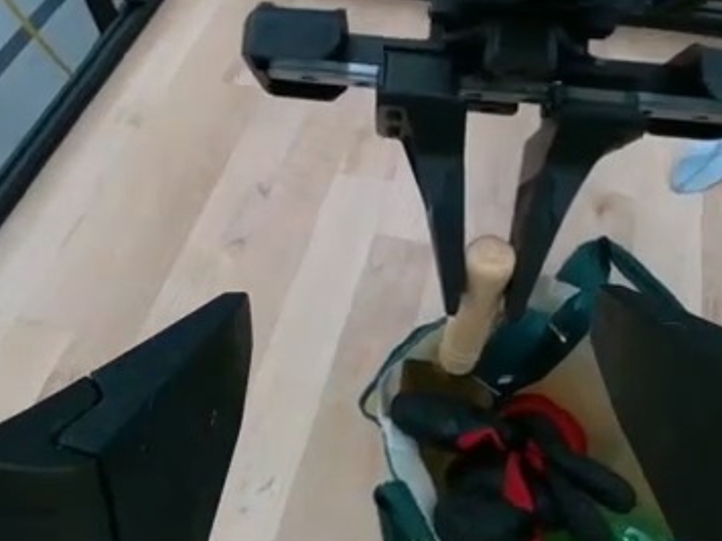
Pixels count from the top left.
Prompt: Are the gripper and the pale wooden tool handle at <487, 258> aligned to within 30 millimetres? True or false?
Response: False

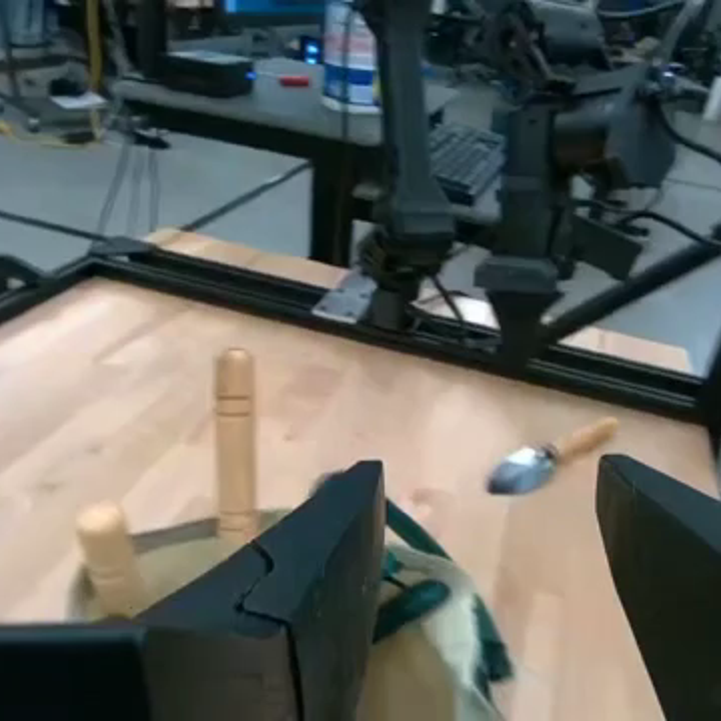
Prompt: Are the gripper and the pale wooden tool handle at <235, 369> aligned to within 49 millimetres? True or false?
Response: False

